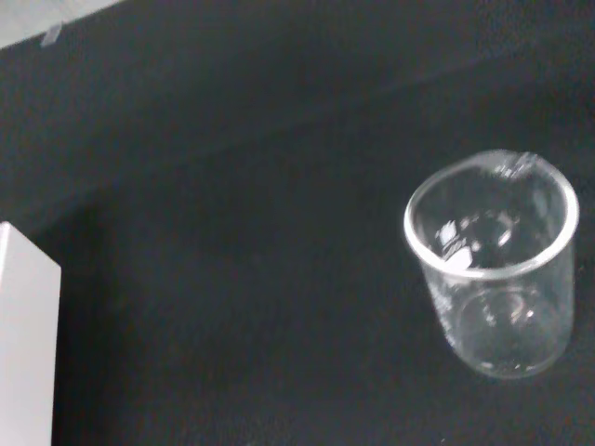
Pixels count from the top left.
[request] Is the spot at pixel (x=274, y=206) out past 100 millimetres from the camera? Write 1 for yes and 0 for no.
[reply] 1
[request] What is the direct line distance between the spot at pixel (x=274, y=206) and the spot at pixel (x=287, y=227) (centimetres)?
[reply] About 2.2 centimetres
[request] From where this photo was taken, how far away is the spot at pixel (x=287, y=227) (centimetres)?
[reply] About 32.9 centimetres
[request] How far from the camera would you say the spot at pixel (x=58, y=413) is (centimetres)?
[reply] About 29.9 centimetres
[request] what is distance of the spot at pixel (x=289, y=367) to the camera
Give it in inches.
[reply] About 10.6 inches
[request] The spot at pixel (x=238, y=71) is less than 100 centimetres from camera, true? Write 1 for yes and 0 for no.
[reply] 1
